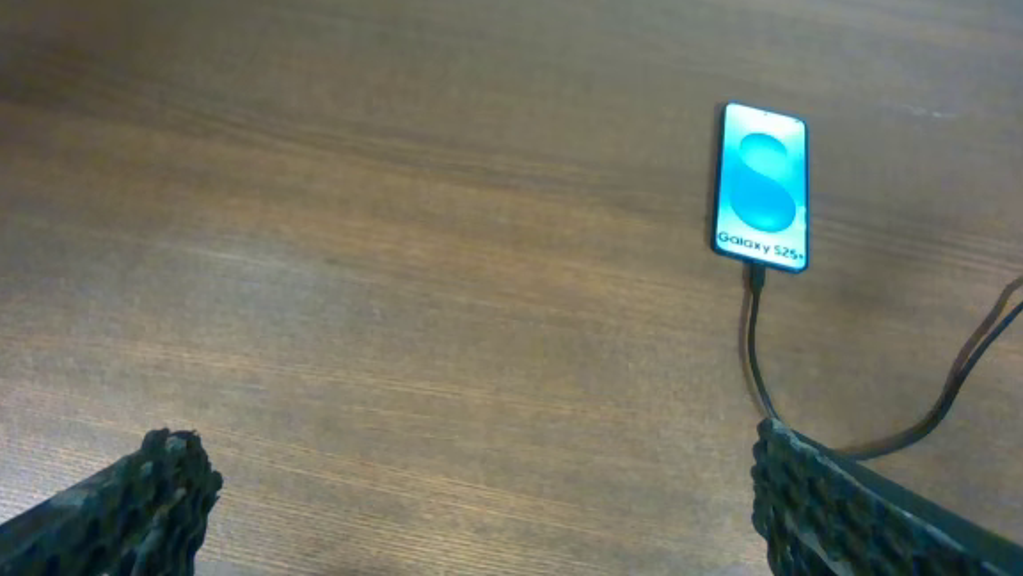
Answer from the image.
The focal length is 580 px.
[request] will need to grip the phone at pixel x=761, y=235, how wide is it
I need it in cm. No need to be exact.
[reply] 8cm
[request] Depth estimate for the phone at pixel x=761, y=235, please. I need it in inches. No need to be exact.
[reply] Roughly 18in.
